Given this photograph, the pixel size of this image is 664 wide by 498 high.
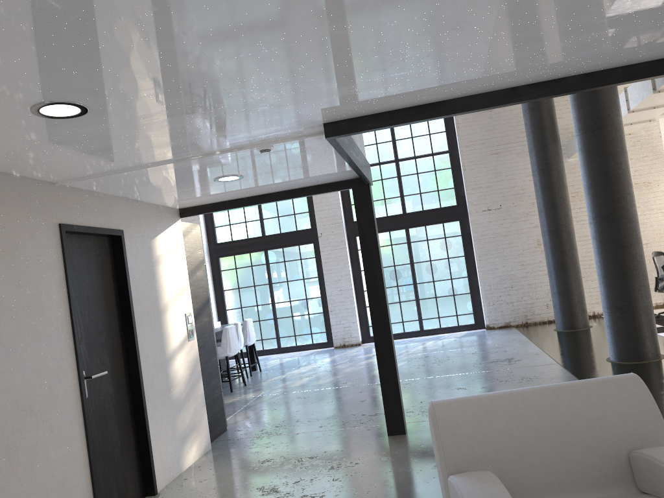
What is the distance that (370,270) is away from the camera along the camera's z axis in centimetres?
502

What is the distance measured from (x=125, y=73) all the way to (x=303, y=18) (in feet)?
2.36

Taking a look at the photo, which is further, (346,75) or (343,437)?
(343,437)

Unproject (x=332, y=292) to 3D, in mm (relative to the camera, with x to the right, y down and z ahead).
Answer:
(7, 707, 11659)

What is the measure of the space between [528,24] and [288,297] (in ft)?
33.5

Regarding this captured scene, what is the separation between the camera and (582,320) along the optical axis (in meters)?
9.48

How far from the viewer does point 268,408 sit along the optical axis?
680 centimetres

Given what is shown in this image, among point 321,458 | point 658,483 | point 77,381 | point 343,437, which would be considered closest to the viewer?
point 658,483

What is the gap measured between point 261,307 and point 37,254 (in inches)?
350

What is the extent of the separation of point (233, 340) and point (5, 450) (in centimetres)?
546

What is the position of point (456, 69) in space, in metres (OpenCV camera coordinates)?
(0.56, -0.86, 2.60)

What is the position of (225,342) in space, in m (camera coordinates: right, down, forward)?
(-1.54, 1.23, 8.33)

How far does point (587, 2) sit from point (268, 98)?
1.35 m

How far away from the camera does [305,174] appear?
466 cm

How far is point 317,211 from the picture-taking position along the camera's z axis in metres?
11.7

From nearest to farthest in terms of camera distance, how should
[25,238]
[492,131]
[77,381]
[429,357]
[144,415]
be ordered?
[25,238] → [77,381] → [144,415] → [429,357] → [492,131]

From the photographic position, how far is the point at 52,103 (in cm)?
230

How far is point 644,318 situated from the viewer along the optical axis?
6451 mm

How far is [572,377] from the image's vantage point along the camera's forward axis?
620 cm

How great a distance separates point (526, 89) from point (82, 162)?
8.15 feet

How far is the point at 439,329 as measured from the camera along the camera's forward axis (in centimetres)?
1152

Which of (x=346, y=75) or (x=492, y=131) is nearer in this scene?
(x=346, y=75)

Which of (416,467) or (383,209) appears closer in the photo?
(416,467)
